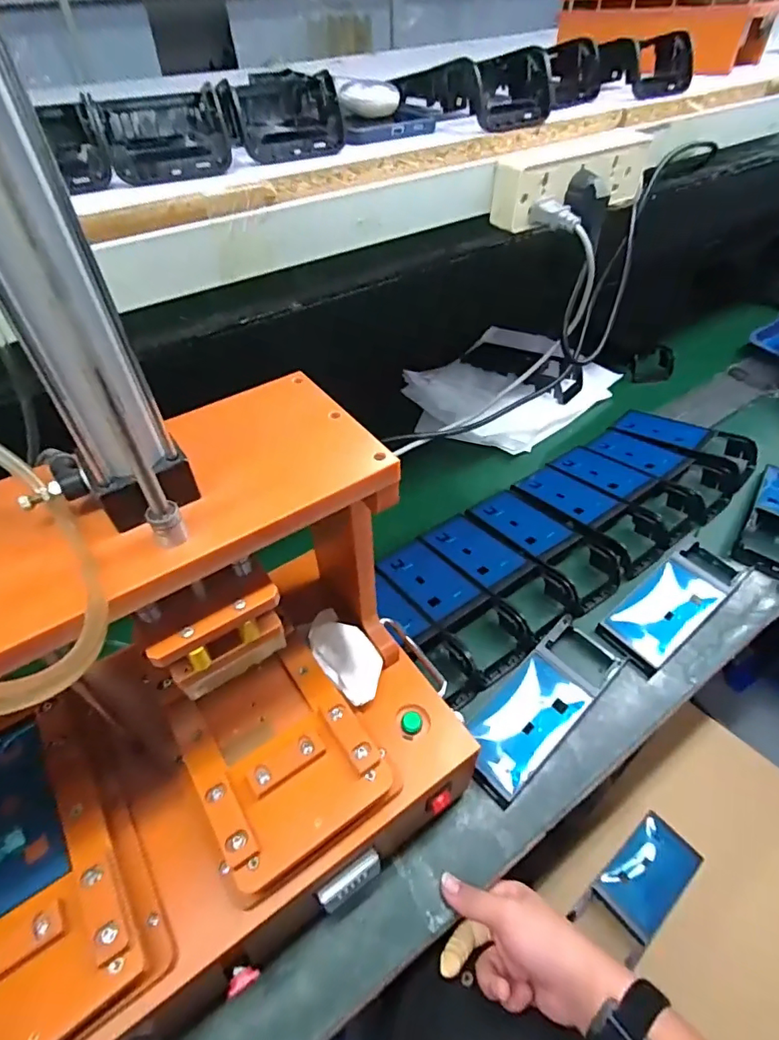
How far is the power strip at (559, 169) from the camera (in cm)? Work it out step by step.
Edge pixels: (491, 200), (648, 160)
Physical size ≈ 14.6 cm
Apparent size = √((648 - 491)² + (200 - 160)²) = 162 px
Focal length ≈ 520 px
Depth = focal length × physical size / apparent size = 520 × 14.6 / 162 = 46.9 cm
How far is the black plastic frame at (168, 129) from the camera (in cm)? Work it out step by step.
Edge pixels: (99, 135), (225, 122)
Physical size ≈ 8.7 cm
Apparent size = √((225 - 99)² + (135 - 122)²) = 127 px
Depth = focal length × physical size / apparent size = 520 × 8.7 / 127 = 35.6 cm
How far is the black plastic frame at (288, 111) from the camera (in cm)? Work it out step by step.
Edge pixels: (223, 115), (342, 115)
Physical size ≈ 9.1 cm
Apparent size = 342 - 223 = 119 px
Depth = focal length × physical size / apparent size = 520 × 9.1 / 119 = 39.8 cm
